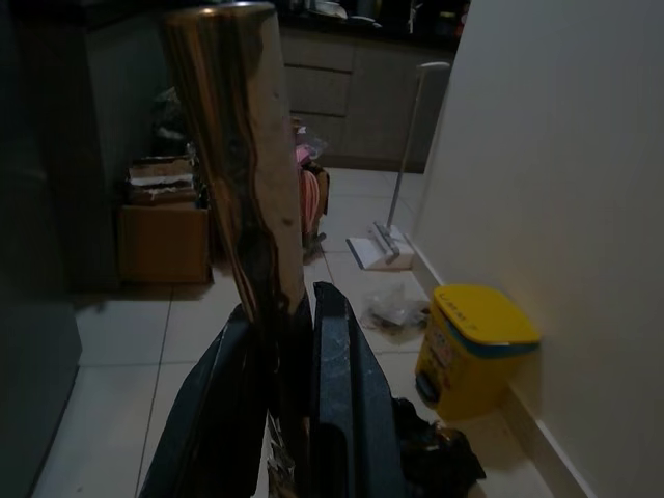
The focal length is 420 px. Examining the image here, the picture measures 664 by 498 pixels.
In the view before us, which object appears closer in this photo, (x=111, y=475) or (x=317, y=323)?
(x=317, y=323)

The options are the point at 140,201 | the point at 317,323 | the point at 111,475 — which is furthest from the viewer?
the point at 140,201

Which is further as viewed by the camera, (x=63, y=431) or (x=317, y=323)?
(x=63, y=431)

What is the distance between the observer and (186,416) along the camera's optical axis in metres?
0.068

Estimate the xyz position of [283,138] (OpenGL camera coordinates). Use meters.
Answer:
(-0.008, 0.017, -0.066)

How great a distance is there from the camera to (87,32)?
0.911 metres

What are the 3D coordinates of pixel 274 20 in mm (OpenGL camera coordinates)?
(-9, 34, -64)

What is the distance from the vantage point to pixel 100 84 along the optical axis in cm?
99.3

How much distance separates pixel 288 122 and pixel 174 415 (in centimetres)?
5.1

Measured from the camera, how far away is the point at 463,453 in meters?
0.882

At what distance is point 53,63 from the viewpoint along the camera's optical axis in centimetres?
89.9

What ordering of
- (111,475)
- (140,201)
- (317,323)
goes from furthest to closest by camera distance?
(140,201) > (111,475) > (317,323)

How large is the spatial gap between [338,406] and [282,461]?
0.128 feet

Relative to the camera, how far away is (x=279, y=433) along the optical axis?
87mm

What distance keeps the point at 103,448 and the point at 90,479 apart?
62 millimetres

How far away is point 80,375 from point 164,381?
202mm

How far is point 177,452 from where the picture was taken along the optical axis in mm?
63

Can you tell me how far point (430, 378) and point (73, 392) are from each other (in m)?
0.865

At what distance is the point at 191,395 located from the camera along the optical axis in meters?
0.070

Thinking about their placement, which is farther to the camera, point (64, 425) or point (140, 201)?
point (140, 201)

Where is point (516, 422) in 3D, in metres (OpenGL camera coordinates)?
(0.441, -0.433, -1.016)

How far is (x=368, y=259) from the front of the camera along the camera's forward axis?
157.1 centimetres

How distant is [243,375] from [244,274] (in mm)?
18
